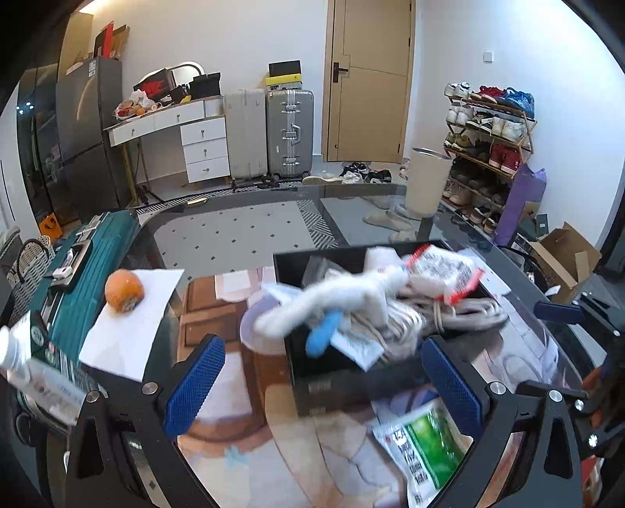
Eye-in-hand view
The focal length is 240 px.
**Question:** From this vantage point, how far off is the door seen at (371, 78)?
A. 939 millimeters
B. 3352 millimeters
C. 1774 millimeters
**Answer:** C

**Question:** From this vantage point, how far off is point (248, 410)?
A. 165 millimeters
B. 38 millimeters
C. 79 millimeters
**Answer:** A

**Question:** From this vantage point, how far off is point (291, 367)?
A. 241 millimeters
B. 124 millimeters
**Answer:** B

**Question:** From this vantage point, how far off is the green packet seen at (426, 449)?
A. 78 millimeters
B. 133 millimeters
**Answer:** B

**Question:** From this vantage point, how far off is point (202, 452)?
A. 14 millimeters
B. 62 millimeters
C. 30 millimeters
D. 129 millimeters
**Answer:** D

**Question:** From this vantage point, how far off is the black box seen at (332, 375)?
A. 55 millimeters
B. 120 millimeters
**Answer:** B

